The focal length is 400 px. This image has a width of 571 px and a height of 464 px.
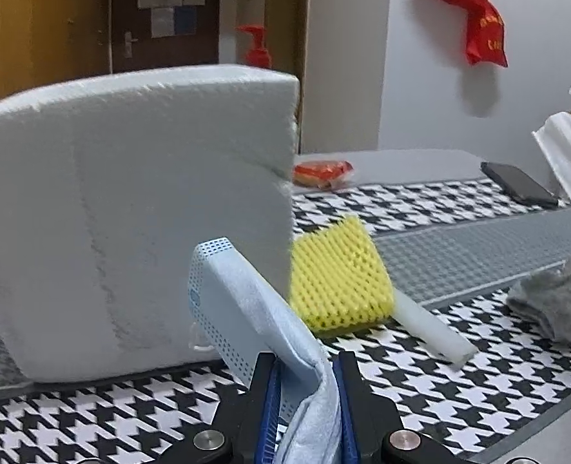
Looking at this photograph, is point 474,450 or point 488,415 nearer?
point 474,450

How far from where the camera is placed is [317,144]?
2094mm

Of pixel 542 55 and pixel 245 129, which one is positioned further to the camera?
pixel 542 55

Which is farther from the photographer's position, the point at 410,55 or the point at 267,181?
the point at 410,55

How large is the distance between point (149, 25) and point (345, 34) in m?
2.477

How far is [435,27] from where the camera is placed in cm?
135.9

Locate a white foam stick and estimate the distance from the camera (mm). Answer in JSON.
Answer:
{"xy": [431, 329], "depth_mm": 247}

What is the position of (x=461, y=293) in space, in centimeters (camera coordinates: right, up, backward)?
(14.4, -4.9, -30.0)

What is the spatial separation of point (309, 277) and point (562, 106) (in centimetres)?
225.8

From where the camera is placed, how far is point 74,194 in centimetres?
16.0

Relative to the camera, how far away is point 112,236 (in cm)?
17.6

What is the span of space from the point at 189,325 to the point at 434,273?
0.707 ft

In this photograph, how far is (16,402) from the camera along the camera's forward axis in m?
0.187

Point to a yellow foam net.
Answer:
(341, 284)

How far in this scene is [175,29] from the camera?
3337 millimetres

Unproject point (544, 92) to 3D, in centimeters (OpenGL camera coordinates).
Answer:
(134.7, 76.7, -167.6)

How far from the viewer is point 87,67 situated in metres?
2.155

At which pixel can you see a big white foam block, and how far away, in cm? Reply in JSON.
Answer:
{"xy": [122, 239], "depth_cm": 17.8}

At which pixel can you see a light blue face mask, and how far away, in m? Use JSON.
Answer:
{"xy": [251, 310], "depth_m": 0.119}

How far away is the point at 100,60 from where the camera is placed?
2.659m

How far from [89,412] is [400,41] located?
152.8 centimetres
